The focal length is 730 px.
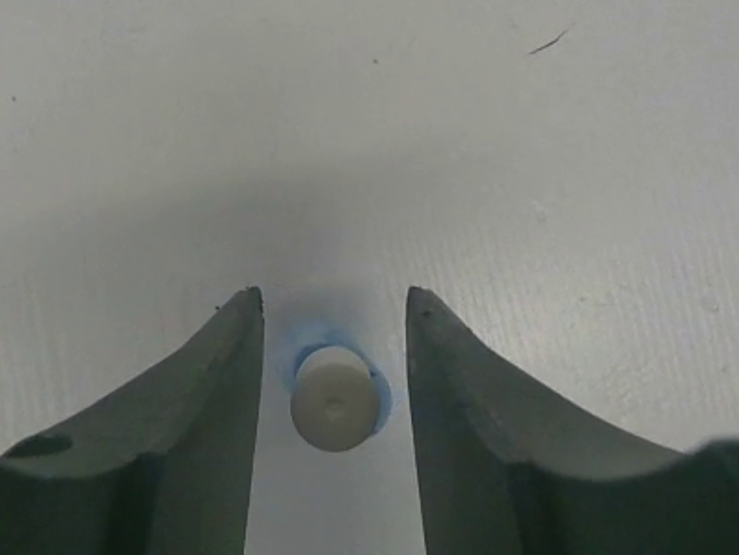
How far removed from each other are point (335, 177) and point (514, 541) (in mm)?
157

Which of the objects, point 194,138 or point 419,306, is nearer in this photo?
point 419,306

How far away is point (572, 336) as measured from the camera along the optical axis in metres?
0.210

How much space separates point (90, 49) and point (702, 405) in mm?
204

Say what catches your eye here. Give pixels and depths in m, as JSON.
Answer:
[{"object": "white-capped blue bottle", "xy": [335, 397], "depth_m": 0.128}]

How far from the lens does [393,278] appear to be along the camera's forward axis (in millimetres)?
208

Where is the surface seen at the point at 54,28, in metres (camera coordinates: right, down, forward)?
(-0.093, -0.074, 0.207)

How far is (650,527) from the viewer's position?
0.141ft

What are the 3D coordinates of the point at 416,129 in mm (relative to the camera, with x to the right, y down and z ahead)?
(14, -43, 211)

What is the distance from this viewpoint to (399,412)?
0.675ft

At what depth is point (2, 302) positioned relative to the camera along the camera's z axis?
7.92 inches

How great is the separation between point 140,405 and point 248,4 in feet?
0.510

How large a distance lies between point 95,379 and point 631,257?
156 mm

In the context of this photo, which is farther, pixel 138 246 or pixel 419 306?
pixel 138 246

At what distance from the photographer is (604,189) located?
0.213m

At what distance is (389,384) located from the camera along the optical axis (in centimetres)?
20.6

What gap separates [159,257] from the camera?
0.205 metres

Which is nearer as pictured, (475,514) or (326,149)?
(475,514)
